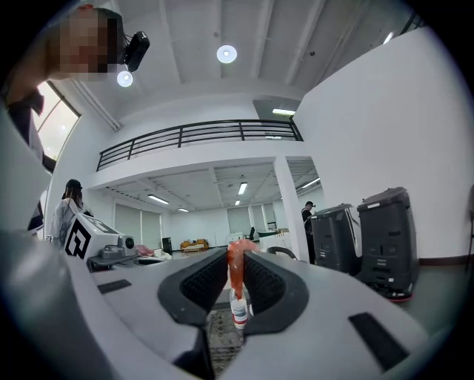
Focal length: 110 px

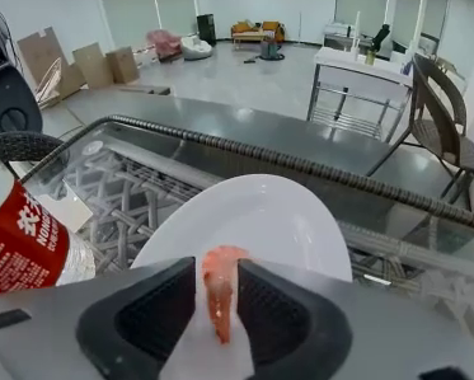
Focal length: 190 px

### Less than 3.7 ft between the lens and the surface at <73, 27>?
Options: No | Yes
No

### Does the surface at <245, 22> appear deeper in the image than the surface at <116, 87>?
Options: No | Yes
Yes

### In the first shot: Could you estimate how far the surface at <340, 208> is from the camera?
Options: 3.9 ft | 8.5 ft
3.9 ft

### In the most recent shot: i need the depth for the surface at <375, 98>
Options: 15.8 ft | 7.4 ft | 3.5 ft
3.5 ft

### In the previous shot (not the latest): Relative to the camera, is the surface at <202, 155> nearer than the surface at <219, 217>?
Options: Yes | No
Yes

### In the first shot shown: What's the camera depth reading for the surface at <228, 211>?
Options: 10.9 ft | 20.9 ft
20.9 ft

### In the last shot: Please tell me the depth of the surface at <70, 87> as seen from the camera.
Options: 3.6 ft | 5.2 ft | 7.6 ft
7.6 ft

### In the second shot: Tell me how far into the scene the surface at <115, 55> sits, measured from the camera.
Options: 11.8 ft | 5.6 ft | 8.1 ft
8.1 ft

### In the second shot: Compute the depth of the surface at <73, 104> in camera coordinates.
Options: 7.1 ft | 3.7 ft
7.1 ft

